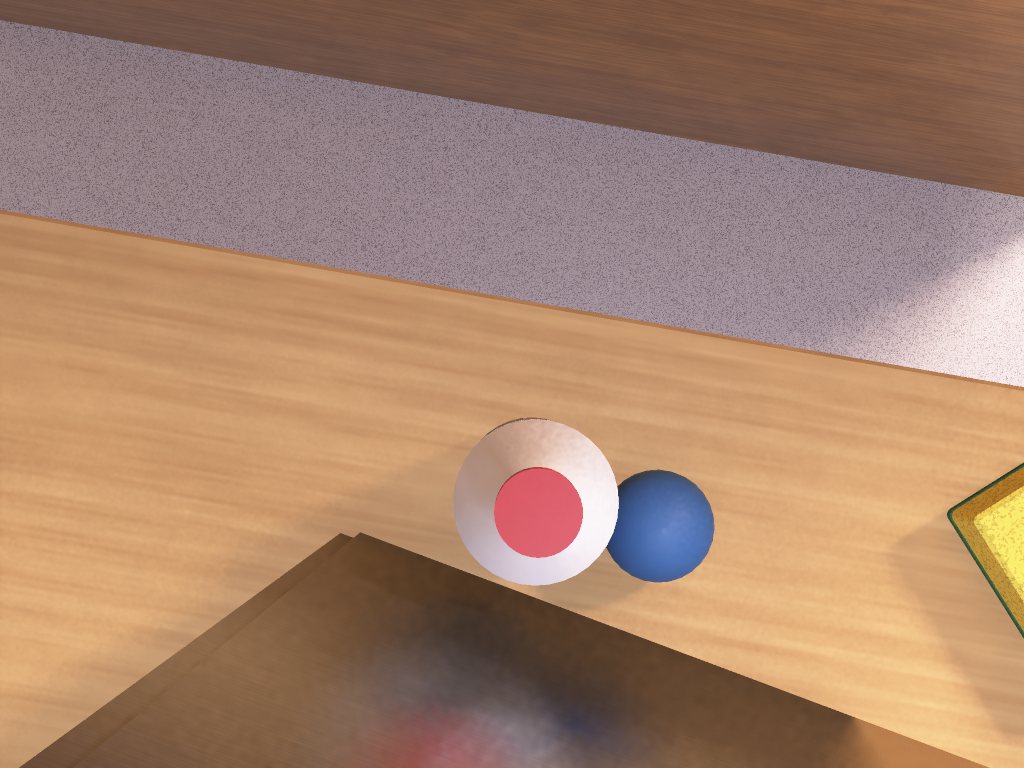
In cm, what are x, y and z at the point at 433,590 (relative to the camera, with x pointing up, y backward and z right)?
(-8.2, -50.9, -3.1)

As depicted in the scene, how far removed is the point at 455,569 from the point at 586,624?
2.58 inches

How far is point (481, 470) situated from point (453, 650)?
8.2cm

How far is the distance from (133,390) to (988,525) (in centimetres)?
38.8

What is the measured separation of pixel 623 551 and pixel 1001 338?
96.1cm

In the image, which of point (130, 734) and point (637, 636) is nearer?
point (130, 734)

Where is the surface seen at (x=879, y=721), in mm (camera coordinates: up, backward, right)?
(-156, -594, 170)

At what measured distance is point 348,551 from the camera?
0.527m

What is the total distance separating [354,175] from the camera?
4.539ft

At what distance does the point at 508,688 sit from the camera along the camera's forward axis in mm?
382

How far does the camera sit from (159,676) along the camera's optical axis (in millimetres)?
281

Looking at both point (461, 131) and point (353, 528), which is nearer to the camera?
point (353, 528)

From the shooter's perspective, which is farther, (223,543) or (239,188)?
(239,188)

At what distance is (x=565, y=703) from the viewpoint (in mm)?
391

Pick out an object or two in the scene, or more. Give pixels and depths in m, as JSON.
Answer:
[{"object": "bottle", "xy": [535, 501], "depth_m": 0.433}]

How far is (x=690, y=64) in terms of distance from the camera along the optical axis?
1.108 m

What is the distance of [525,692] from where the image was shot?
385mm

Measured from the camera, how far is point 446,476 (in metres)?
0.596
